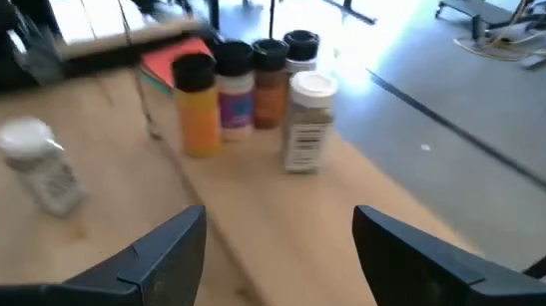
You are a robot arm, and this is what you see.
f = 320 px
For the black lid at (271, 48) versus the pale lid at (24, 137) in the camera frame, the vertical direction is up.
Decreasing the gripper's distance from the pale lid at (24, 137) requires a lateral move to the left.
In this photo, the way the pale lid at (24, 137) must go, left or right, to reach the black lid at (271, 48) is right.
